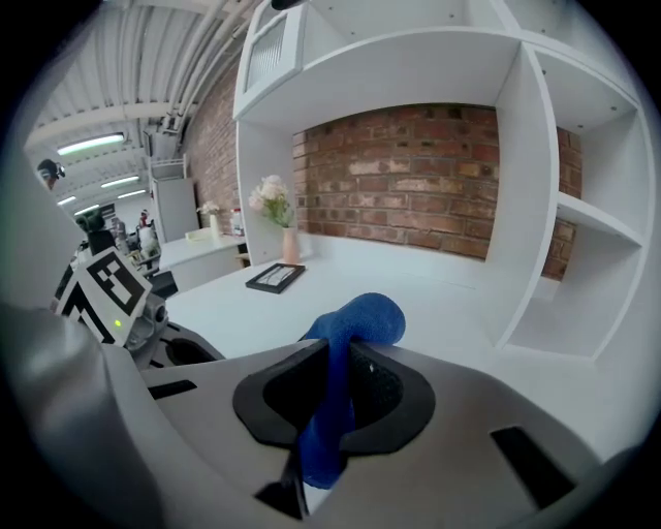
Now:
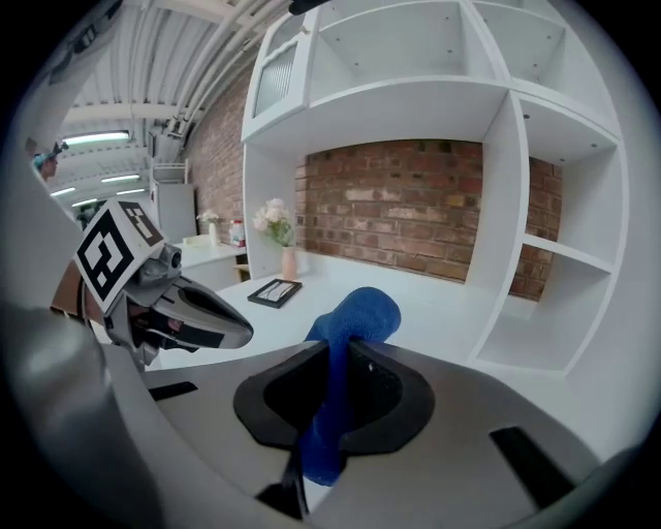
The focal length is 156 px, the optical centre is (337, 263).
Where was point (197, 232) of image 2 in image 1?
[199, 226]
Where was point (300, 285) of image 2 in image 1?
[302, 269]
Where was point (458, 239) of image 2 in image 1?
[475, 212]
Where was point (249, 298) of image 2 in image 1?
[247, 283]
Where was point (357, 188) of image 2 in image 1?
[361, 161]
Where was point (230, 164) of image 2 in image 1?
[227, 153]
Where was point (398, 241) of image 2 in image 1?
[409, 216]
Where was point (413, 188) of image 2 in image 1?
[423, 157]
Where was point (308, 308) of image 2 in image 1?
[311, 292]
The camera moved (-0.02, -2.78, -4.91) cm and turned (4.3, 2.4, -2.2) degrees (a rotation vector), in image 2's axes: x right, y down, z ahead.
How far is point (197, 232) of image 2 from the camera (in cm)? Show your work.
Same point in image 1: (199, 226)
Lens distortion: too large to triangulate
Estimated depth: about 176.0 cm
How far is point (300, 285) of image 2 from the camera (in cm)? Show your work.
Same point in image 1: (302, 269)
Lens distortion: small
Without the rotation = (302, 269) rotated by (-4.3, -2.4, 2.2) degrees = (294, 279)
Parallax in x = 294 - 300 = -6 px, too small to triangulate
Estimated depth: about 52.0 cm
